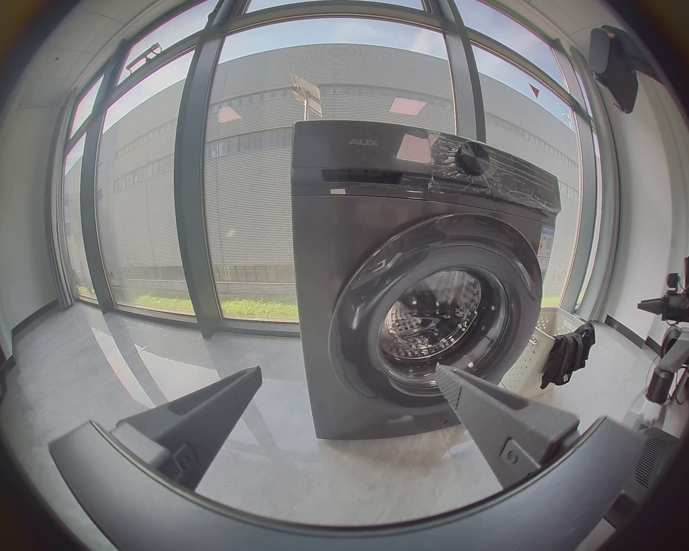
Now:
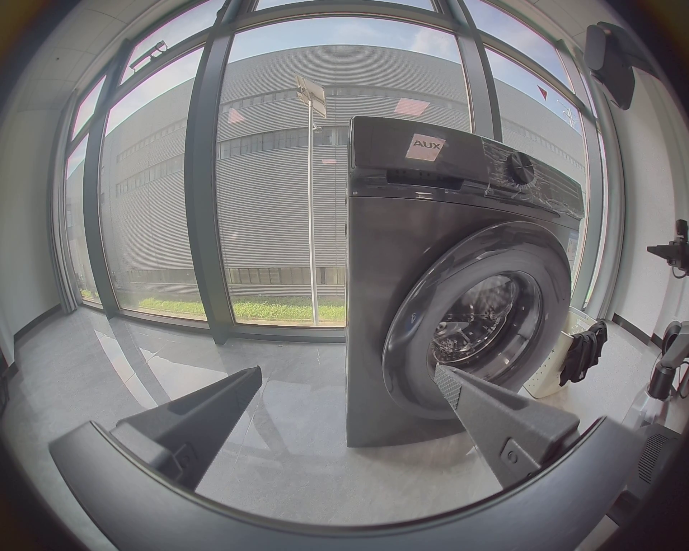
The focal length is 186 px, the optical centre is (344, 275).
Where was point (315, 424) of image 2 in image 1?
[290, 416]
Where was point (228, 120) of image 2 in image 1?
[219, 119]
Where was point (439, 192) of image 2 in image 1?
[381, 188]
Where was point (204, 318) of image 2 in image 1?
[192, 312]
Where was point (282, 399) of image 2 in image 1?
[262, 391]
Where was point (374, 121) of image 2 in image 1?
[317, 124]
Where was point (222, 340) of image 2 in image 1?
[209, 334]
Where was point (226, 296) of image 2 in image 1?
[214, 292]
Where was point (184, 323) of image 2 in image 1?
[174, 317]
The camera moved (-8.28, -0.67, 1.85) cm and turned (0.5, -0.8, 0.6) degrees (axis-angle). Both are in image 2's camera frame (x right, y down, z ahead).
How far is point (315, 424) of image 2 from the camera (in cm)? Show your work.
In image 1: (290, 416)
Lens distortion: too large to triangulate
Depth by eye ≈ 55.8 cm
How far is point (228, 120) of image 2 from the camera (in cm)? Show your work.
In image 1: (219, 119)
Lens distortion: too large to triangulate
Depth by eye ≈ 71.7 cm
